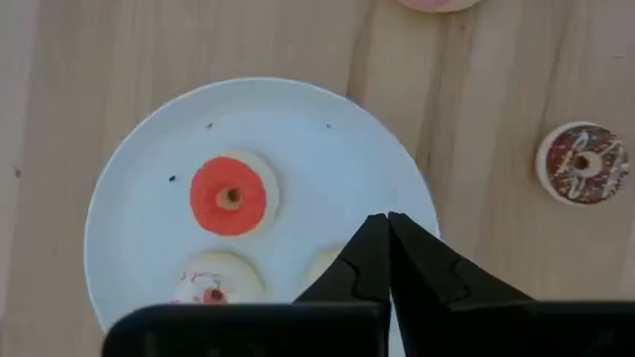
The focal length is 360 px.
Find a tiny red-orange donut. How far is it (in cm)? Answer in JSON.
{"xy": [228, 194], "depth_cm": 19.9}
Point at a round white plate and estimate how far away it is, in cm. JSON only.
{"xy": [350, 178], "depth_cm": 21.1}
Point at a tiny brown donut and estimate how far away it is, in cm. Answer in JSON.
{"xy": [581, 159], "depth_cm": 20.8}
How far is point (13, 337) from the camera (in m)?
0.224
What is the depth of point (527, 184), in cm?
22.5
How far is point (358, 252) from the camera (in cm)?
7.8
